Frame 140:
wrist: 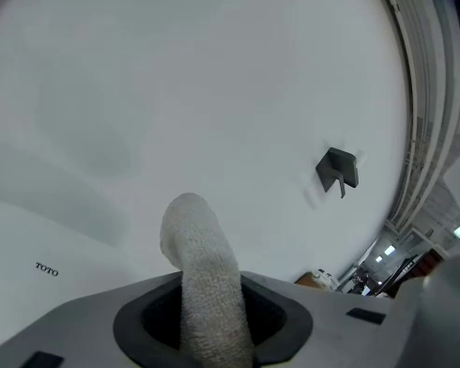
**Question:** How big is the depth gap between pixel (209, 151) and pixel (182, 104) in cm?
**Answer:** 5.9

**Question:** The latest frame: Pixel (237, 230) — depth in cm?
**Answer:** 45.0

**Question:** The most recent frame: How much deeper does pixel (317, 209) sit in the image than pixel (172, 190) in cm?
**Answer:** 30.4

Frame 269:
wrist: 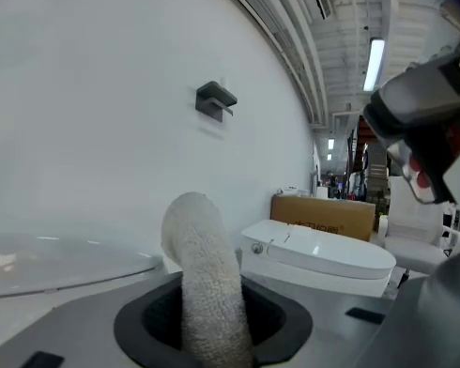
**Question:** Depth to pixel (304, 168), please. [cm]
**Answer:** 280.3

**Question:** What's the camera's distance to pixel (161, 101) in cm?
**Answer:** 45.4

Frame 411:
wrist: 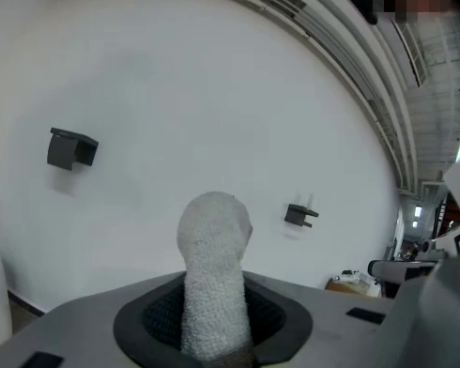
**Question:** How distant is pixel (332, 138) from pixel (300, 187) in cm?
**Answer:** 56.1

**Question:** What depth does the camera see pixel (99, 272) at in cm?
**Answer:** 40.7

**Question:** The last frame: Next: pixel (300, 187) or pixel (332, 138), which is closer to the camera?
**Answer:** pixel (300, 187)

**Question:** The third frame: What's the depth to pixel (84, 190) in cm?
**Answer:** 41.8

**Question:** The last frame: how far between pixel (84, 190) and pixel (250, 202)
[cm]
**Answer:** 79.4

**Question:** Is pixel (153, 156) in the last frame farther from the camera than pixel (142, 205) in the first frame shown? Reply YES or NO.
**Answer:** YES

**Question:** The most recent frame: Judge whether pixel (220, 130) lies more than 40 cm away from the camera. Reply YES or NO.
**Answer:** YES

